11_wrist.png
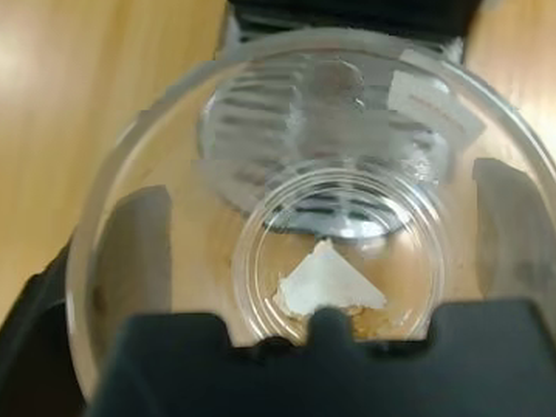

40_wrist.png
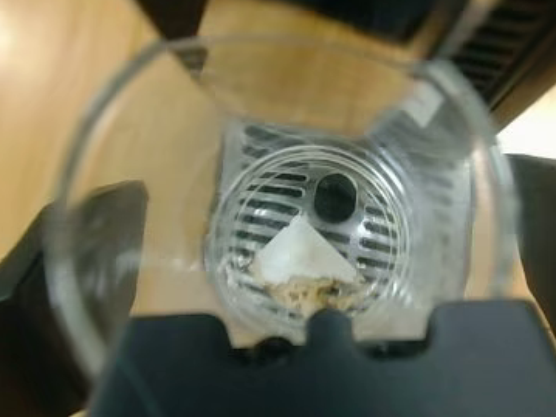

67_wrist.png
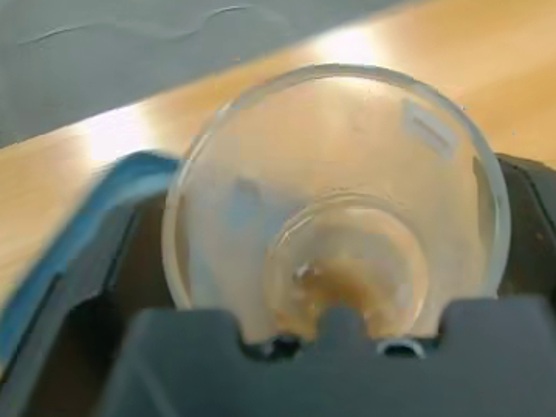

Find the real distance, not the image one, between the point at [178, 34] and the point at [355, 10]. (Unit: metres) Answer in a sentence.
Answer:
The Euclidean distance from the point at [178, 34] to the point at [355, 10] measures 0.598 m.
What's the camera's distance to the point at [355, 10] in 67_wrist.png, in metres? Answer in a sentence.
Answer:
In camera coordinates, the point at [355, 10] in 67_wrist.png has a depth of 1.537 m.
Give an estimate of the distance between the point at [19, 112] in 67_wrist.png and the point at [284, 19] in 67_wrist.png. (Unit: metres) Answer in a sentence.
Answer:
The direct distance between the point at [19, 112] in 67_wrist.png and the point at [284, 19] in 67_wrist.png works out to 0.885 m.
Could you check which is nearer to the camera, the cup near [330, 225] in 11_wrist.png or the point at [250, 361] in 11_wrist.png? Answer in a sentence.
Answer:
Of the cup near [330, 225] in 11_wrist.png and the point at [250, 361] in 11_wrist.png, the lower depth value goes to the point at [250, 361] in 11_wrist.png.
